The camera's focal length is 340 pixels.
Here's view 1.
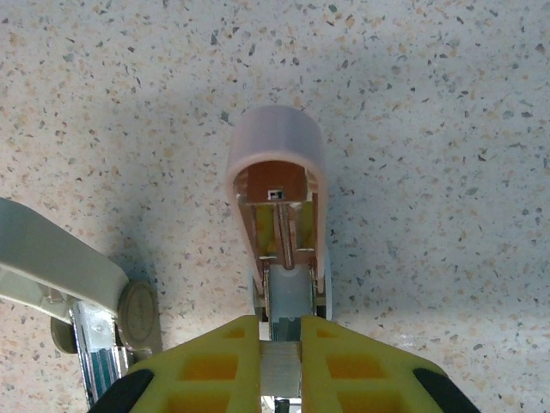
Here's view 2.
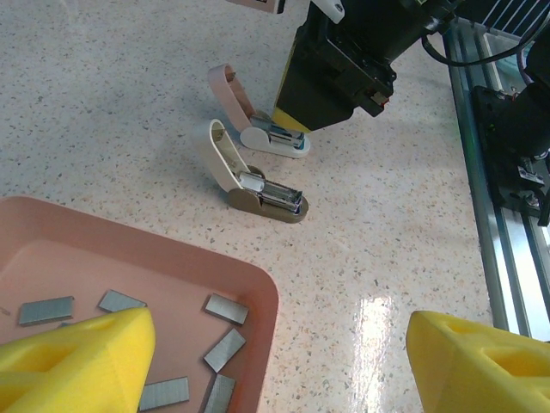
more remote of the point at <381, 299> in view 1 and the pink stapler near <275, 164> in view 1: point at <381, 299> in view 1
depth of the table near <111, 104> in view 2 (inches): 12
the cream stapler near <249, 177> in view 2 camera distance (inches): 10
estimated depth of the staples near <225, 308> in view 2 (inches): 9
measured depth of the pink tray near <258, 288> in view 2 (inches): 8
